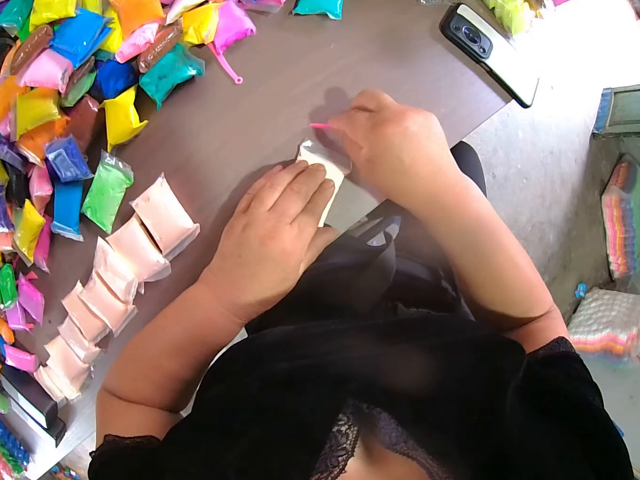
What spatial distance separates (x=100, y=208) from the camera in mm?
243

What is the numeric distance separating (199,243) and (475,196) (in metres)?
0.270

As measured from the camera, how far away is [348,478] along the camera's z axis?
139 mm

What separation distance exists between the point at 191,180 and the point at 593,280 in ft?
7.750

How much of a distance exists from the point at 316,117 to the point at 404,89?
0.109m

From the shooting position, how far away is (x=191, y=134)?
259 mm

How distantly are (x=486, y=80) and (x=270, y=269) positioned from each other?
35.9 cm

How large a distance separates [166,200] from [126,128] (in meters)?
0.089

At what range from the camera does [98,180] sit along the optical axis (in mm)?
237

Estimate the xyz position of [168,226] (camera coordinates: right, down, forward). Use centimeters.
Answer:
(-15.2, -1.4, 26.0)

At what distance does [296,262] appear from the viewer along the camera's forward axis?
0.243 meters

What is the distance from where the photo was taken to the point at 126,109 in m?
0.218

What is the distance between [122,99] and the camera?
215mm

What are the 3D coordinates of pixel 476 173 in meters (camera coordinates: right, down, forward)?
(0.288, -0.125, 0.467)

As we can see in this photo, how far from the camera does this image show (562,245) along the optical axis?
1.186 meters

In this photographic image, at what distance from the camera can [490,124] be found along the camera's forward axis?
1.024m

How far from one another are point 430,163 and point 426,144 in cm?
1.5

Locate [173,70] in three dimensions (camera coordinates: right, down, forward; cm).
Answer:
(-15.0, -17.1, 22.9)
